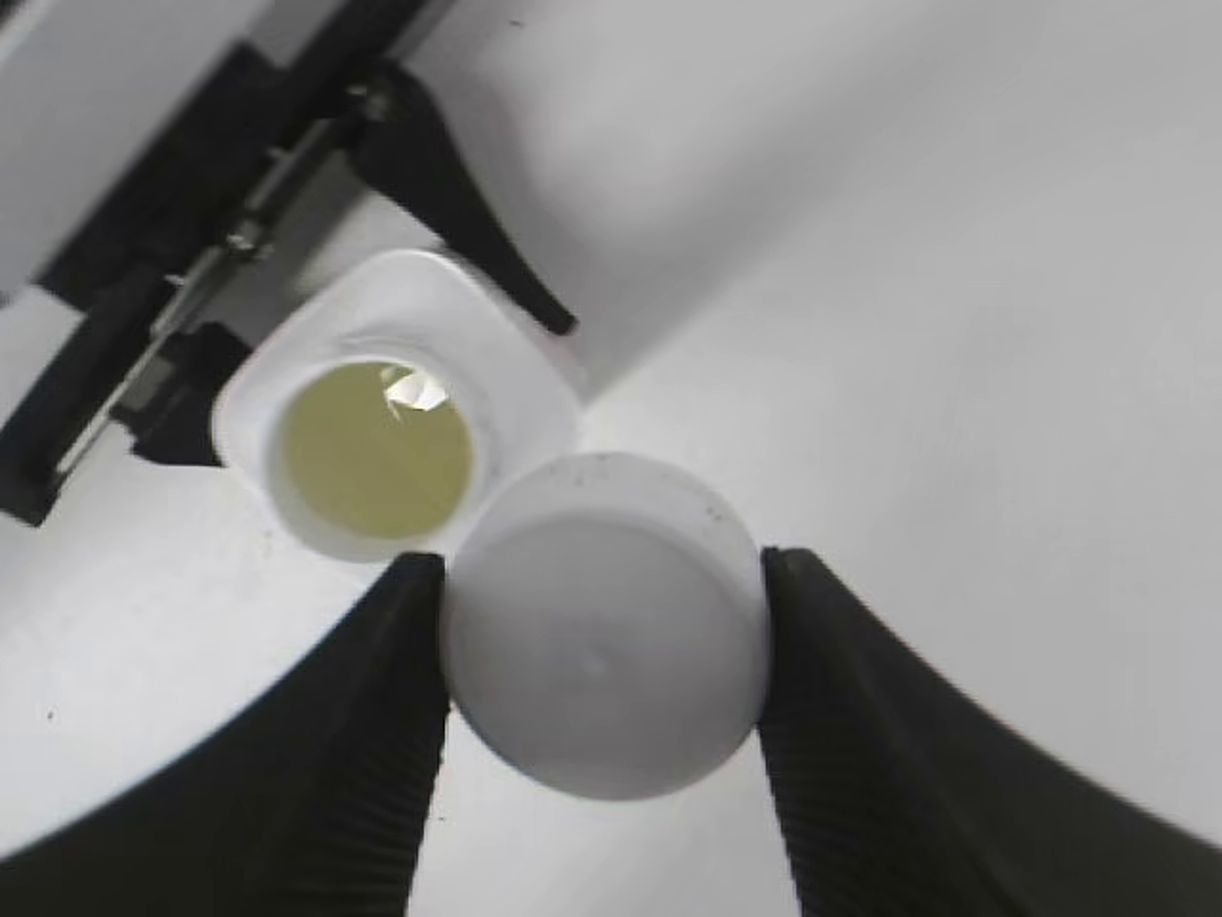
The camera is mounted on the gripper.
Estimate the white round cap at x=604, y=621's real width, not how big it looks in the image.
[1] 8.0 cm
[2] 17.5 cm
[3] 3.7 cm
3
